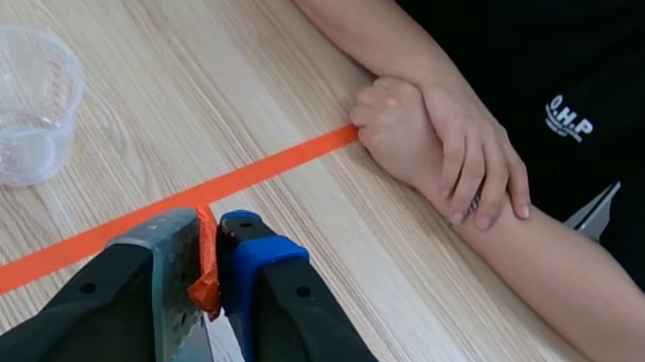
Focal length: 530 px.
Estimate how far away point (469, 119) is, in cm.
48.8
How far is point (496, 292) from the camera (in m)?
0.503
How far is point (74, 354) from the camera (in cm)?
7.6
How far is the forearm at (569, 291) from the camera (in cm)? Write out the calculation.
Actual span ≈ 7.9 cm
Endpoints: (546, 318), (605, 252)
Apparent span = √((605 − 546)² + (318 − 252)²) = 89 px
Distance from the camera = focal length × actual span ÷ apparent span = 530 × 7.9 ÷ 89 = 47.0 cm
